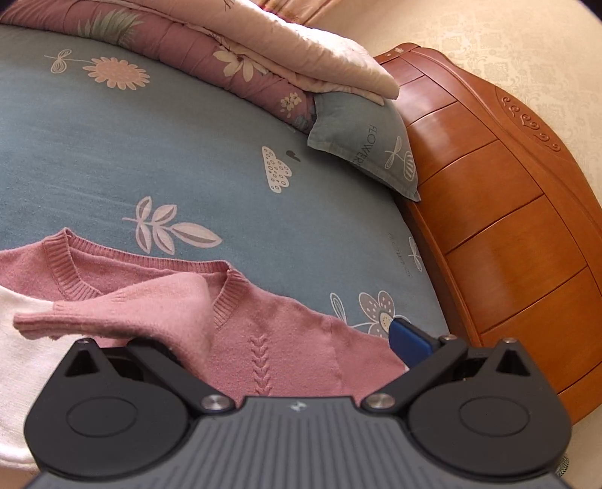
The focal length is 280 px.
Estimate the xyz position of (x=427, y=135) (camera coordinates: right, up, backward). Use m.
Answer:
(0.483, 0.442, -0.900)

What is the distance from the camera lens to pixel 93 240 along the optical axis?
23.5 centimetres

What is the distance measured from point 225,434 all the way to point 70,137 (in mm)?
408

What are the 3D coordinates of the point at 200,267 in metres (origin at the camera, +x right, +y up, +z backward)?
(-0.111, -0.016, -0.308)

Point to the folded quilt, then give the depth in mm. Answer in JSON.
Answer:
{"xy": [211, 49], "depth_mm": 521}

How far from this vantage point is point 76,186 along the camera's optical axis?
9.60 inches

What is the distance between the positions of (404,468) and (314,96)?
0.849 metres

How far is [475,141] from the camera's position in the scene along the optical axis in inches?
30.54

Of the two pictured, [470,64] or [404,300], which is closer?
[404,300]

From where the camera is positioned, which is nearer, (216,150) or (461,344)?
(461,344)

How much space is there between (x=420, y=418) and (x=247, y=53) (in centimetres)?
77.7

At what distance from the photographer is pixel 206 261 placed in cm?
31.5

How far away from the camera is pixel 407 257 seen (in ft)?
2.416

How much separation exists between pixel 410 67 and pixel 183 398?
4.943 feet

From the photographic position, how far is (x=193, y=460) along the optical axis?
4.0cm

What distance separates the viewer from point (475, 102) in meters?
0.814

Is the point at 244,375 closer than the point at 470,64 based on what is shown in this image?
Yes

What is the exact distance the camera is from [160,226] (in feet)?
0.988
